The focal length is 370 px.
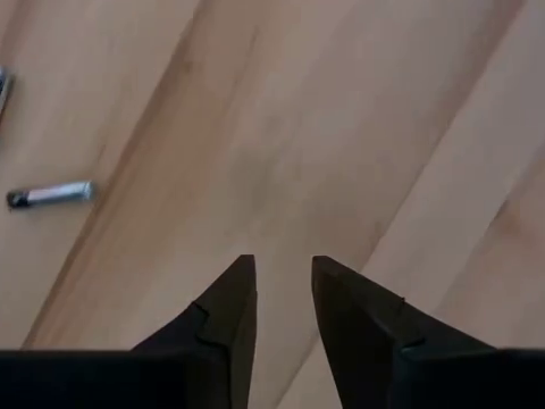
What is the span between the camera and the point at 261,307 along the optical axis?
0.20m

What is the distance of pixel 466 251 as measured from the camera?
0.20 meters

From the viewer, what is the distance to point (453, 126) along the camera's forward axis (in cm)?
19.2

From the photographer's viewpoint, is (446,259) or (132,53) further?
(446,259)

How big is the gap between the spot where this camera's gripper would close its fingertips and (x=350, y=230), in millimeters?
92

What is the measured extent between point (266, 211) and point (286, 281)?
0.126ft

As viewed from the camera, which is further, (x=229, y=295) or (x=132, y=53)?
(x=132, y=53)

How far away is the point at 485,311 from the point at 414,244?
0.06 meters

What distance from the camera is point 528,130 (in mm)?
194

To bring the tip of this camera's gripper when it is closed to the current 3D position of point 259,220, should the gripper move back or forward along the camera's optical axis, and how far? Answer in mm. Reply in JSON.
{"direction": "forward", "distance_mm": 81}

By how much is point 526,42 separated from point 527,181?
2.71 inches

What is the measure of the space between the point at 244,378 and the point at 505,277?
0.18 meters

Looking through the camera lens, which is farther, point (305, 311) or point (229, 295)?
point (305, 311)

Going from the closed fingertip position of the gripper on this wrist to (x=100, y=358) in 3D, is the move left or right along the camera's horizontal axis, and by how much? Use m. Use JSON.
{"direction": "left", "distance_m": 0.019}

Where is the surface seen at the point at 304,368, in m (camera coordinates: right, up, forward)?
(0.017, -0.090, 0.201)

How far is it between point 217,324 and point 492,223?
0.602ft

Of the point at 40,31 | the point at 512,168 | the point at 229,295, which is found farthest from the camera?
the point at 512,168

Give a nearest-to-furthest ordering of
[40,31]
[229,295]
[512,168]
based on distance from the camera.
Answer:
[229,295] < [40,31] < [512,168]

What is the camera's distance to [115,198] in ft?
0.60

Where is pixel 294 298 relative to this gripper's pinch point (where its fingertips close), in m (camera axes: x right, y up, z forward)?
(0.008, -0.030, 0.087)

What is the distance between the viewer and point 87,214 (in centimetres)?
18.4

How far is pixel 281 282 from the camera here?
0.20m

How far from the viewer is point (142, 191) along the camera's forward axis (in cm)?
18.5

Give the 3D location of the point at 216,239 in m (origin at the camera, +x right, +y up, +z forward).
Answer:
(-0.030, -0.018, 0.190)

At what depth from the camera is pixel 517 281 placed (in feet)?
0.67

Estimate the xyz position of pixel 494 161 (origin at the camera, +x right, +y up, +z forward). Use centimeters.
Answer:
(11.4, 2.2, 19.5)

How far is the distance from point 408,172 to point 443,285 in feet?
0.21
